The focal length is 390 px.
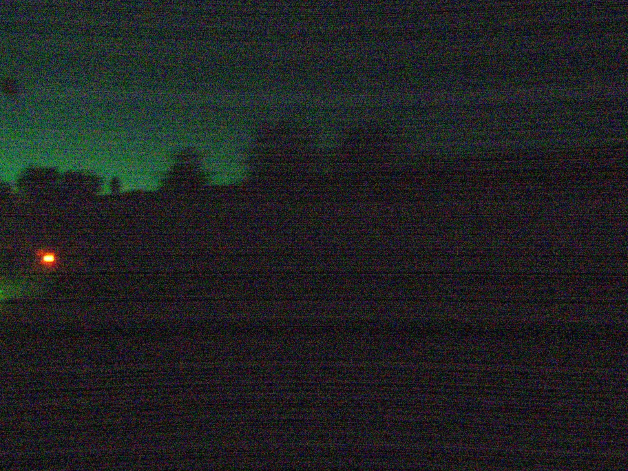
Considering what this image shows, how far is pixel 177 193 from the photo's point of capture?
76.1ft

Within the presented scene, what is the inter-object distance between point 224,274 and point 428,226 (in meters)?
8.38

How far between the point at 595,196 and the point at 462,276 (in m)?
6.44

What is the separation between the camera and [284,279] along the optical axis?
13283 millimetres

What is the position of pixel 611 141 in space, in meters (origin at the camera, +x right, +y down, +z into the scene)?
(19.94, -6.03, 26.67)

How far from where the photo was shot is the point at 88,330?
6.71 m

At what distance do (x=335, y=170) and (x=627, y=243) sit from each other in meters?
21.2

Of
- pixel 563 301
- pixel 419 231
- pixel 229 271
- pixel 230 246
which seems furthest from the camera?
pixel 230 246

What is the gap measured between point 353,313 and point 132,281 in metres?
10.0

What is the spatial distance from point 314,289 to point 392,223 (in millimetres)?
4883

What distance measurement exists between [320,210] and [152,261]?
29.7 ft

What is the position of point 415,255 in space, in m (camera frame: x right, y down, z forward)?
(3.50, 0.66, 13.47)

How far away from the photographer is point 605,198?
40.8ft

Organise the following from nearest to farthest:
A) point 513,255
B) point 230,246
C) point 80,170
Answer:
point 513,255 → point 230,246 → point 80,170

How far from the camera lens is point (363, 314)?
851 centimetres

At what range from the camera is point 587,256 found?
427 inches

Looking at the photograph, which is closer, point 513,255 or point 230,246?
point 513,255

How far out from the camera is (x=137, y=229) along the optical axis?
2540 cm

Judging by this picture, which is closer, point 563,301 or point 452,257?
point 563,301

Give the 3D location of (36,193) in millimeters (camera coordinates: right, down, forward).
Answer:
(-30273, -4406, 41106)

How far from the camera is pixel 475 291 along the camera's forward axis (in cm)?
1086

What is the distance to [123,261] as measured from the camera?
61.2 feet

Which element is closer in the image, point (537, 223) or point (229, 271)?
point (537, 223)
